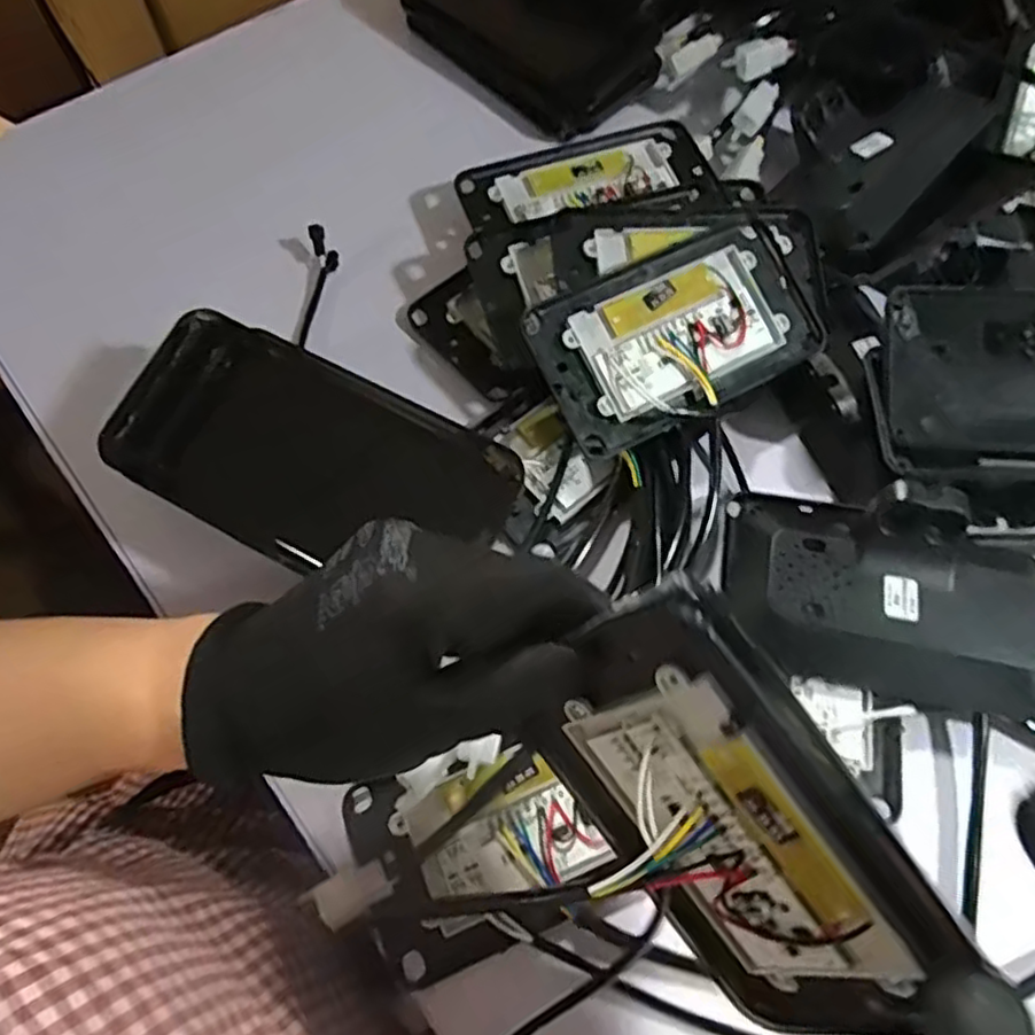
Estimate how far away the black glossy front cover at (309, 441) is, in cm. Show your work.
Edges: (140, 371), (491, 540)
Actual size: about 18.3 cm
Size in pixels = sqrt((491 - 140)^2 + (540 - 371)^2) = 390 px
Focal length: about 760 px
Depth = focal length * actual size / size in pixels = 760 * 18.3 / 390 = 35.7 cm
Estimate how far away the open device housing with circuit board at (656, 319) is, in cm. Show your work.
Edges: (548, 387), (818, 259)
Actual size: about 16.4 cm
Size in pixels = sqrt((818 - 548)^2 + (387 - 259)^2) = 299 px
Depth = focal length * actual size / size in pixels = 760 * 16.4 / 299 = 41.7 cm
